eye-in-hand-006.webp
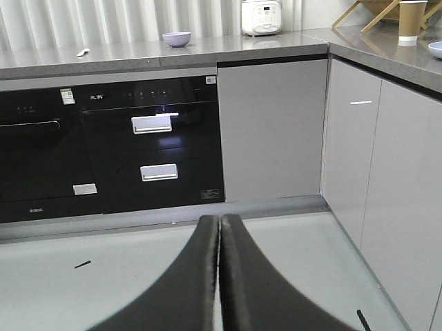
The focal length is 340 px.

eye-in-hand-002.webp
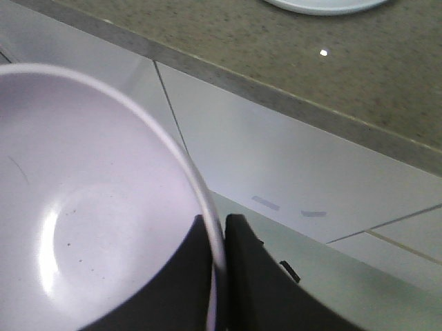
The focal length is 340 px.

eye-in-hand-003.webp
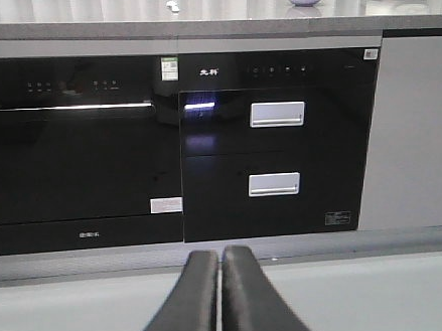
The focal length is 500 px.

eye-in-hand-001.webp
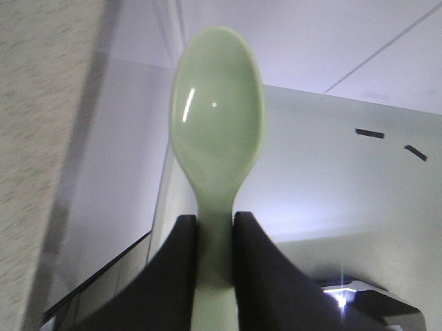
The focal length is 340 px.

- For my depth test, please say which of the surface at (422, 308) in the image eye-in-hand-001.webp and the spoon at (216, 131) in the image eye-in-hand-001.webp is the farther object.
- The surface at (422, 308) in the image eye-in-hand-001.webp.
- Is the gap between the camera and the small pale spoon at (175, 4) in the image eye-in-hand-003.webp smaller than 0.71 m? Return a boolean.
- False
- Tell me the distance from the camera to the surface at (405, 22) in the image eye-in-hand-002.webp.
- 0.36 m.
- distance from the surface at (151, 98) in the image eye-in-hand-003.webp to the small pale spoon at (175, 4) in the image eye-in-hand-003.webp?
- 0.36 m.
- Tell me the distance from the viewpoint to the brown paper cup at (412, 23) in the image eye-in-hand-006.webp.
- 1.22 m.
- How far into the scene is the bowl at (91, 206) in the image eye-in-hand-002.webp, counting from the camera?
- 0.16 m.
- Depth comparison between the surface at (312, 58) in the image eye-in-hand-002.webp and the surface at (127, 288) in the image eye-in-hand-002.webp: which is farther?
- The surface at (312, 58) in the image eye-in-hand-002.webp.
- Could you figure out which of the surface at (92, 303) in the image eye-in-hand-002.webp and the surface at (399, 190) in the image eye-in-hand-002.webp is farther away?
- The surface at (399, 190) in the image eye-in-hand-002.webp.
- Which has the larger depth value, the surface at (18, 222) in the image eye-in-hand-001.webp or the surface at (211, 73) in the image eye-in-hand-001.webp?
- The surface at (18, 222) in the image eye-in-hand-001.webp.
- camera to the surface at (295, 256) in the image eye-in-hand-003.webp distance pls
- 1.71 m.
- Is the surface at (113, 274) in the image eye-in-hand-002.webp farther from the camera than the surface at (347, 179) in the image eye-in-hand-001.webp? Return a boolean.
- False
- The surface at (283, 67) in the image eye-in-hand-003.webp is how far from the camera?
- 1.42 m.
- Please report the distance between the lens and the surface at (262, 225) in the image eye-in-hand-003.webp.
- 1.64 m.
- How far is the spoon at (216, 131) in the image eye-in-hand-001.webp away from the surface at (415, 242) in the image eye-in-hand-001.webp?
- 1.27 m.
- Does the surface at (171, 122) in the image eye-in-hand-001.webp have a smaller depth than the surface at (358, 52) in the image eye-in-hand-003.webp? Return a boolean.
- True
